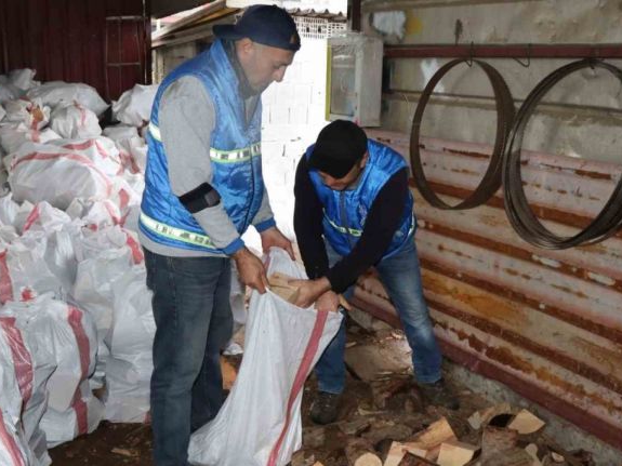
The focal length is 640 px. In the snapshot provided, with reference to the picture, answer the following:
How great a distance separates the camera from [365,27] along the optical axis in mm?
3963

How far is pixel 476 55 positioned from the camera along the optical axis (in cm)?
317

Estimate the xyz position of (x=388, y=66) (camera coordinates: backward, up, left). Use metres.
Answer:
(-3.82, 0.99, -0.46)

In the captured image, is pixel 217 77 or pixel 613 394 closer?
pixel 217 77

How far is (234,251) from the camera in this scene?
7.26 feet

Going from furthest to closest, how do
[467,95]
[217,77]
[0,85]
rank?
[0,85]
[467,95]
[217,77]

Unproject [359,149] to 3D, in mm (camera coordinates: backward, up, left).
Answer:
(-2446, 316, -184)

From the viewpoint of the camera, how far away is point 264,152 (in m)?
6.22

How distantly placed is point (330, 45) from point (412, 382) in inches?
80.3

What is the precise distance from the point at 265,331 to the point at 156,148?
80 centimetres

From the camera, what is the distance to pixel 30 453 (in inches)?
97.7

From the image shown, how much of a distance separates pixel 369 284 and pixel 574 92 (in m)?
1.90

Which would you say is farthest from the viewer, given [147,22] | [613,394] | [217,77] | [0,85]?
[147,22]

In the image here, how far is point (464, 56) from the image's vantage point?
3238mm

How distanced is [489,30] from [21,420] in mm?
2714

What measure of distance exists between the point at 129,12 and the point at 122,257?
481 centimetres

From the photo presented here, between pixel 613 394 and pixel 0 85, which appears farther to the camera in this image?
pixel 0 85

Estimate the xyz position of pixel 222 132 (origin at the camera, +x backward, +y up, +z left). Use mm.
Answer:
(-2176, 341, 301)

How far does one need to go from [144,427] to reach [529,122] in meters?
2.34

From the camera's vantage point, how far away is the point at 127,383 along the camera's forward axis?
3.14 metres

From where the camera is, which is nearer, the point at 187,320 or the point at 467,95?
the point at 187,320

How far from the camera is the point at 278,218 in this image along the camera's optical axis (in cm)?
638

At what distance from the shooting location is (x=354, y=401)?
3433 mm
